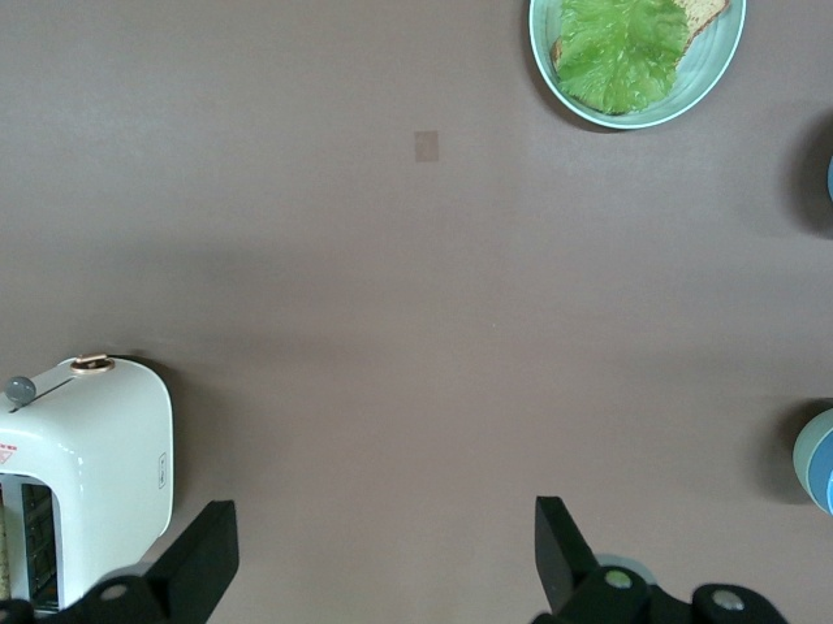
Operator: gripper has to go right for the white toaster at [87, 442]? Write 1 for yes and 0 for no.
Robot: 0
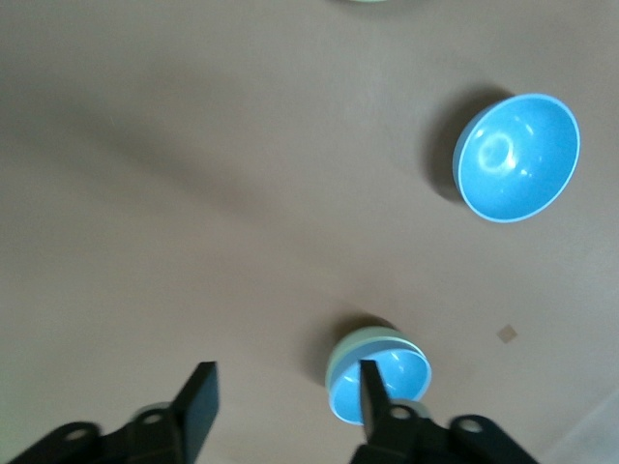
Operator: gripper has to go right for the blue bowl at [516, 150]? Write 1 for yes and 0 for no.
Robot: 1
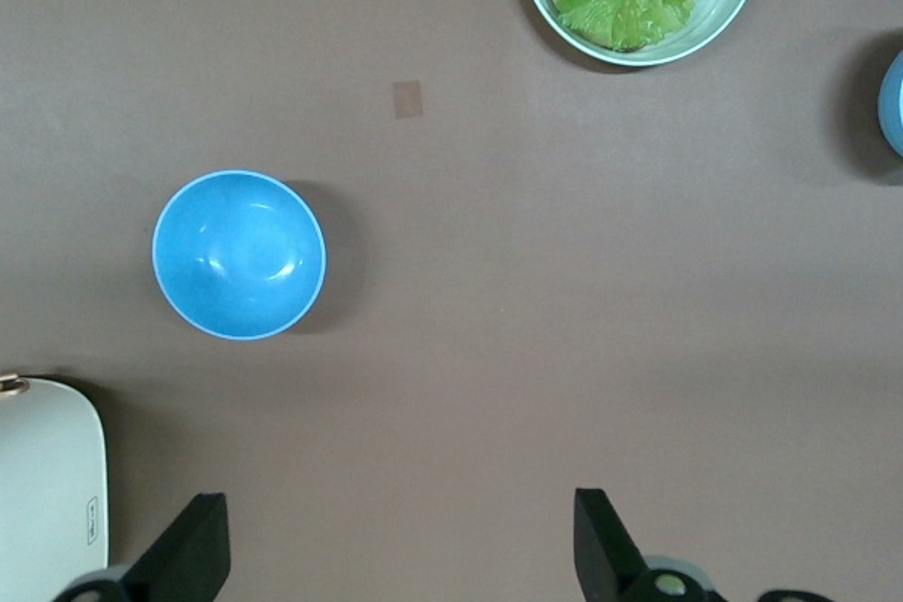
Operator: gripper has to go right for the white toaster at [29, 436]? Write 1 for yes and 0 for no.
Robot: 0
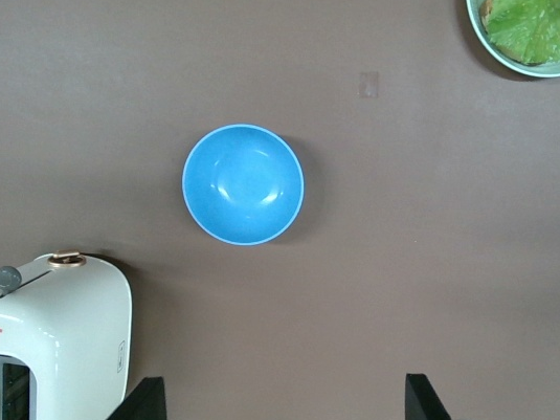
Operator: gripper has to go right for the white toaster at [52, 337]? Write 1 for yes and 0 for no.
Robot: 0
